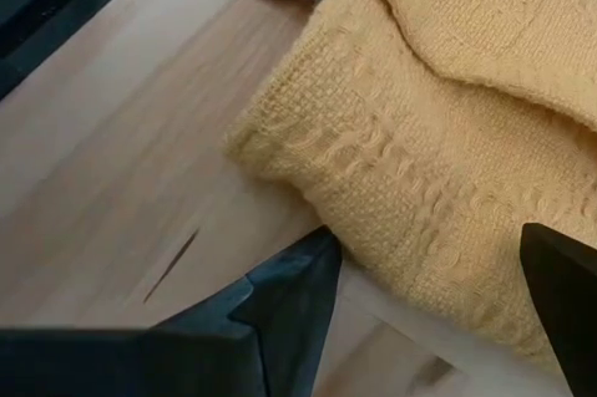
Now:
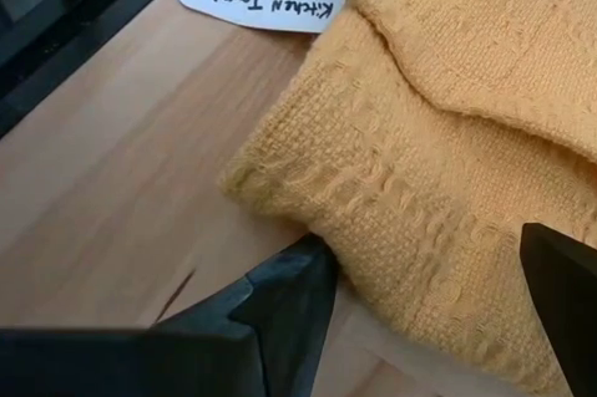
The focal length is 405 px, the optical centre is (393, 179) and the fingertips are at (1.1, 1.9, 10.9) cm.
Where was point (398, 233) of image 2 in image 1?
[395, 199]
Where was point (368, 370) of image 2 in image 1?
[368, 331]
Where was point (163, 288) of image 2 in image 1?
[166, 251]
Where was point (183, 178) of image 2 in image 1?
[185, 140]
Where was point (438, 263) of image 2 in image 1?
[436, 229]
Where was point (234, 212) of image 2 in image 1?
[236, 172]
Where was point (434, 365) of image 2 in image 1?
[432, 326]
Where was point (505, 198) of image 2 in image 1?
[505, 167]
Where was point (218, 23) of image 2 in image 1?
out of view
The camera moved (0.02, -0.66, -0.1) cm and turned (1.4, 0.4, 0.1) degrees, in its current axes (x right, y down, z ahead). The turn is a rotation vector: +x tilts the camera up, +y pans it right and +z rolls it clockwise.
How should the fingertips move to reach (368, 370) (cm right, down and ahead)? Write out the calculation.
Match in image 1: (368, 331)
Lens distortion: small
Corrected for the turn = (368, 331) rotated by (-1.4, -0.4, -0.1) degrees = (365, 343)
Disparity in y = 343 - 370 = -27 px
Pixels from centre = 343 - 179 = 164 px
Depth = (focal length × move down - pixels from centre × move ahead) / disparity = (405 × (-0.66) - 164 × (-0.1)) / (-27) = (-267.3 - (-16.4)) / (-27) = -250.9 / (-27) = 9.3 cm
Right of the camera = (x - centre x) × depth / focal length = (368 - 393) × 9.3 / 405 = -0.6 cm
Down from the camera = (y - centre y) × depth / focal length = (370 - 179) × 9.3 / 405 = 4.4 cm
From the fingertips = (right, down, depth) - fingertips = (-0.6, 4.4, 9.3) - (1.1, 1.9, 10.9) = (-1.7, 2.5, -1.6) cm
Between the fingers? no
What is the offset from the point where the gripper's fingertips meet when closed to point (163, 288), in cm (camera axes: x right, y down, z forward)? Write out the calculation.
Match in image 1: (166, 251)
Lens distortion: small
Corrected for the turn = (166, 251) rotated by (-1.4, -0.4, -0.1) degrees = (161, 262)
Disparity in y = 262 - 288 = -26 px
Pixels from centre = 262 - 179 = 83 px
Depth = (focal length × move down - pixels from centre × move ahead) / disparity = (405 × (-0.66) - 83 × (-0.1)) / (-26) = (-267.3 - (-8.3)) / (-26) = -259 / (-26) = 10.0 cm
Right of the camera = (x - centre x) × depth / focal length = (163 - 393) × 10.0 / 405 = -5.7 cm
Down from the camera = (y - centre y) × depth / focal length = (288 - 179) × 10.0 / 405 = 2.7 cm
From the fingertips = (right, down, depth) - fingertips = (-5.7, 2.7, 10.0) - (1.1, 1.9, 10.9) = (-6.8, 0.8, -0.9) cm
Between the fingers? no
